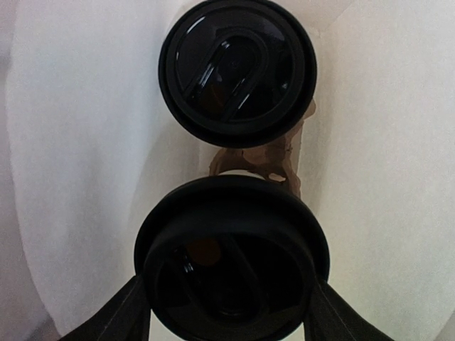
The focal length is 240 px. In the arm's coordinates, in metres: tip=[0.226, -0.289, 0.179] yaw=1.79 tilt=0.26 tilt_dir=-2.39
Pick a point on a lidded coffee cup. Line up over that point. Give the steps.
Lidded coffee cup: at (232, 263)
Spot straight below the gripper: (226, 289)
Error right in the picture ≈ 0.003 m
Error up in the picture ≈ 0.017 m
Picture right, in the arm's axes = (cos(yaw), sin(yaw)) = (cos(1.79), sin(1.79)) = (-0.217, 0.976)
Picture up, in the arm's axes = (-sin(yaw), cos(yaw)) = (-0.976, -0.217)
Move = error right × picture right + error up × picture up = 0.003 × (-0.217, 0.976) + 0.017 × (-0.976, -0.217) = (-0.017, -0.001) m
New position = tip + move = (0.226, -0.289) + (-0.017, -0.001) = (0.209, -0.290) m
Length of the move = √((-0.017)² + (-0.001)²) = 0.017 m
Lined up before the move (within 0.02 m)? 0.017 < 0.02, so yes
